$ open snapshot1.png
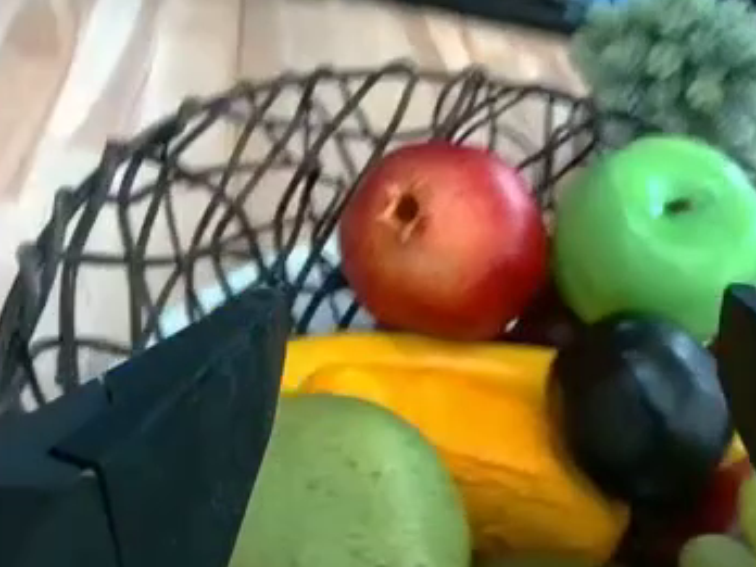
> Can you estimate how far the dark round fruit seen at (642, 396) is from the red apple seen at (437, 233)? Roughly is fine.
8 cm
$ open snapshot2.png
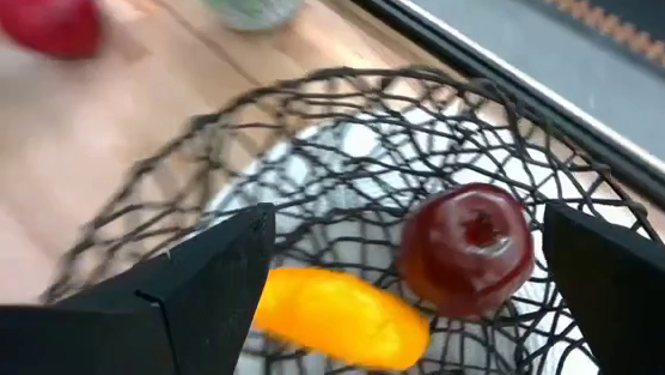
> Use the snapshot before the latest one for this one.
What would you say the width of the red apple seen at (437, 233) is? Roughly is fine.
8 cm
